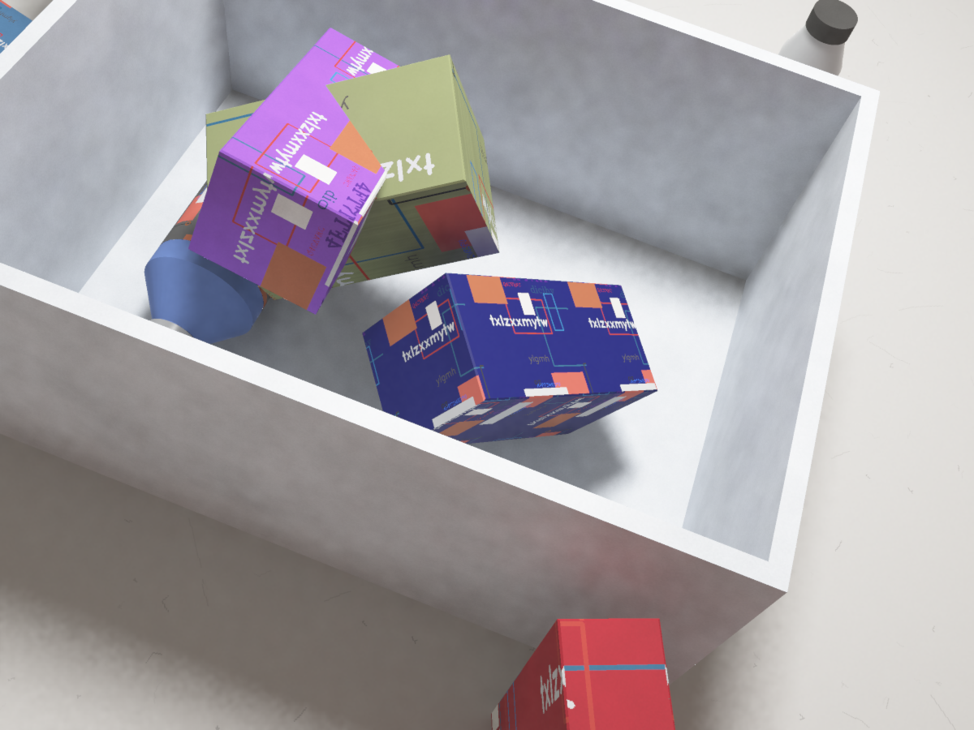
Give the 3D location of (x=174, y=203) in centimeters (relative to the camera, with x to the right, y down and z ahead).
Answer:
(-20.1, -10.4, 62.3)

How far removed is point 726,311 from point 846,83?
0.562ft

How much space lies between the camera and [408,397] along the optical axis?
1.557 feet

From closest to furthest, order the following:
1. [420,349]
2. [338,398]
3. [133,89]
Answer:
[338,398] < [420,349] < [133,89]

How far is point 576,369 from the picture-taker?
49.0cm

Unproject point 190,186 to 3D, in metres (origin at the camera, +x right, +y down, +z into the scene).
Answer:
(-0.194, -0.117, 0.633)

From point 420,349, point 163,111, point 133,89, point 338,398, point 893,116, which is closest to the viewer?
point 338,398

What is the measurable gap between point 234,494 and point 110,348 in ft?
0.376

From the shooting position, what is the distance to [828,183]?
51.8 cm

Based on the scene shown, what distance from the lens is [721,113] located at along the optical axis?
1.831ft

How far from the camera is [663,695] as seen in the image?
1.124ft

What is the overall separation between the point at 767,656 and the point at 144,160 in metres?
0.467

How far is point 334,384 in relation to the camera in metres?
0.571

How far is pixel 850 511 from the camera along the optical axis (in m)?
0.581

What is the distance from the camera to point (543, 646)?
374mm

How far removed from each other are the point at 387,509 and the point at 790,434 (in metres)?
0.176

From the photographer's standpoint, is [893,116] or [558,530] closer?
[558,530]

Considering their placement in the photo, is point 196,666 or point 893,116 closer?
point 196,666

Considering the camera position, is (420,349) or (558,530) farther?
(420,349)

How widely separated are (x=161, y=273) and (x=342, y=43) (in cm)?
15.8

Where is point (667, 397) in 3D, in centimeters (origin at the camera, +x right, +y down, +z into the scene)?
(11.2, 2.0, 60.1)

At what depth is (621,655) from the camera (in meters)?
0.348

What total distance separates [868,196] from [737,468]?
34.5 centimetres
